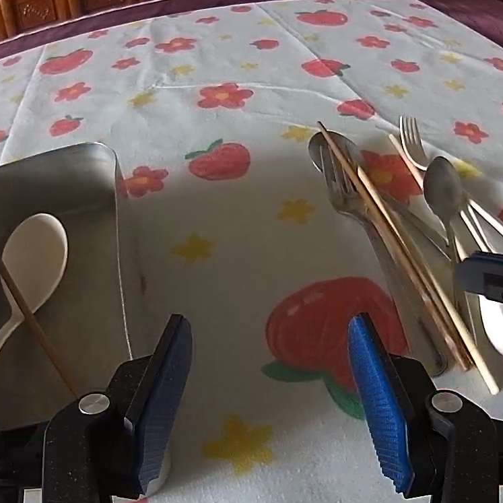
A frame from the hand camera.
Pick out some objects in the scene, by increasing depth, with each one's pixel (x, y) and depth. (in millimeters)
wooden chopstick: [400, 254]; 241 mm
metal fork: [343, 198]; 284 mm
metal spoon: [350, 149]; 306 mm

